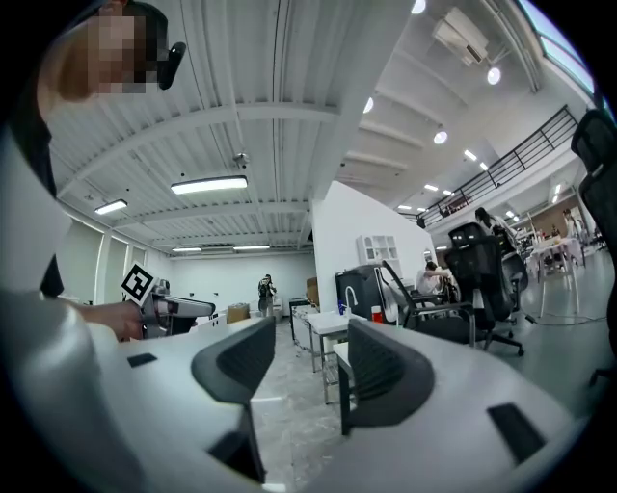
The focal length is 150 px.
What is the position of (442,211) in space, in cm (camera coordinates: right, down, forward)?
(598.2, -158.2, 509.2)

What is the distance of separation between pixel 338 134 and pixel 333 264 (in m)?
1.781

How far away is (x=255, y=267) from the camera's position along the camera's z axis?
17.384 ft

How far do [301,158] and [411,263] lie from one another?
373.5 centimetres

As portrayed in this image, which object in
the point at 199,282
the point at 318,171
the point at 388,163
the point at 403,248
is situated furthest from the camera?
the point at 388,163

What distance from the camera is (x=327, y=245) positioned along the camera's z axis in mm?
2362

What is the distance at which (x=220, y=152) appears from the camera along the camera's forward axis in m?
1.553

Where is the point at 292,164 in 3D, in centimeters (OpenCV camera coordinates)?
(-26.1, -122.8, 198.5)

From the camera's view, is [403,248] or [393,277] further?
[403,248]

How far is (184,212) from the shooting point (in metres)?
2.494

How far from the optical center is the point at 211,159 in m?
1.618

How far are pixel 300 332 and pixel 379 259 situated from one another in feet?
7.673

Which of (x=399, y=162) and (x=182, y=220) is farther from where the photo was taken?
(x=399, y=162)

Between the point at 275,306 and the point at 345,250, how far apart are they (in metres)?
3.232

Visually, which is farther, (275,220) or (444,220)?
(444,220)

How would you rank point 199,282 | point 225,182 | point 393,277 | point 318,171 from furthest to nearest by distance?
point 199,282 → point 318,171 → point 225,182 → point 393,277

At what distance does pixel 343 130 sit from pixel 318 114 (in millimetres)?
314

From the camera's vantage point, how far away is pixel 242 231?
409.6cm

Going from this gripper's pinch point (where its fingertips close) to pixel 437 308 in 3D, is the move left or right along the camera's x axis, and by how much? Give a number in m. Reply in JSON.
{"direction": "right", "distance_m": 0.689}

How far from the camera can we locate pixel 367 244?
128.00 inches

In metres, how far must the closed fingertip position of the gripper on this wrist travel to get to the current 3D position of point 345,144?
1.870

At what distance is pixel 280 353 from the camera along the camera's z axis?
2.210 metres

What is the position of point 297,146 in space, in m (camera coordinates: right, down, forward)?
(-0.169, -1.325, 1.702)

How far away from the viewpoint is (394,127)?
4.447 m

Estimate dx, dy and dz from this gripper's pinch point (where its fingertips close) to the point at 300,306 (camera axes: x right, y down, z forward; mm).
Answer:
(-175, 1068, 2462)

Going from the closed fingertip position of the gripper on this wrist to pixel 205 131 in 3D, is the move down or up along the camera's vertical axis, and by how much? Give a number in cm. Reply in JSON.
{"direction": "up", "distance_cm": 139.7}

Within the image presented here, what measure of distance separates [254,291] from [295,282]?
158.7 centimetres
